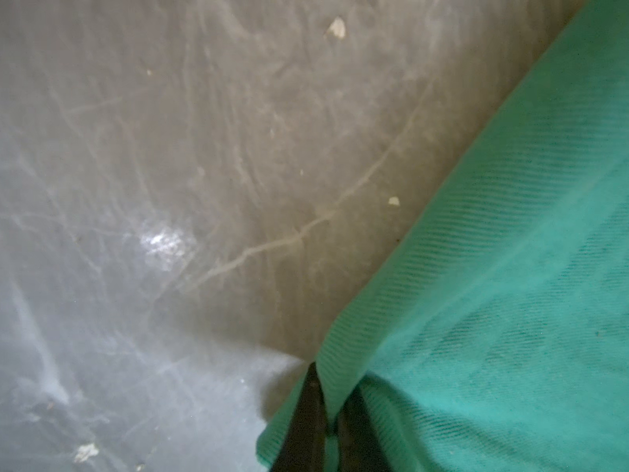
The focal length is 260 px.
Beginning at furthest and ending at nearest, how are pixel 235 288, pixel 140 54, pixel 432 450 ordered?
pixel 432 450, pixel 235 288, pixel 140 54

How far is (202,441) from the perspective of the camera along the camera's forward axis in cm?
10.8

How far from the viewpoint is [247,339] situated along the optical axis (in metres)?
0.095

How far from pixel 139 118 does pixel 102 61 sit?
1.4cm

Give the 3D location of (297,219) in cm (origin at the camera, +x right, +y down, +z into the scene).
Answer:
(-0.5, -0.5, 8.4)

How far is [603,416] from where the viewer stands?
0.115m

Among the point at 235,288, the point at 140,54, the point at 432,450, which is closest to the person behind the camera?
the point at 140,54

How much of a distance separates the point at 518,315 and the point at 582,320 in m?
0.030

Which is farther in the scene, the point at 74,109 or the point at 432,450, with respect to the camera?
the point at 432,450

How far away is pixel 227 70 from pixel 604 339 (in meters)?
0.166

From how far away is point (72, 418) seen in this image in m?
0.097

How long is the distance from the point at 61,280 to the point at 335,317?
0.085 m

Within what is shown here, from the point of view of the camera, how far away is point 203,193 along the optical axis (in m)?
0.078

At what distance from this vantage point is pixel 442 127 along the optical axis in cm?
8.0

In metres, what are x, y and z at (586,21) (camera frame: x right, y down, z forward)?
(0.078, -0.058, 0.071)

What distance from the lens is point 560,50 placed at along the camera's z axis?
0.238ft

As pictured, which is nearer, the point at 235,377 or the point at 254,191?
the point at 254,191

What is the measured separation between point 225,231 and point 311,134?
3.8 centimetres

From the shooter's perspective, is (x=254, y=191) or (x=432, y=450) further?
(x=432, y=450)

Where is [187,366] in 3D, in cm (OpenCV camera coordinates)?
(-4.4, 4.3, 9.6)

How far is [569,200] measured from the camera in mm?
79

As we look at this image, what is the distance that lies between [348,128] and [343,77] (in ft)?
0.041

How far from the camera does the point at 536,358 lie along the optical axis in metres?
0.102
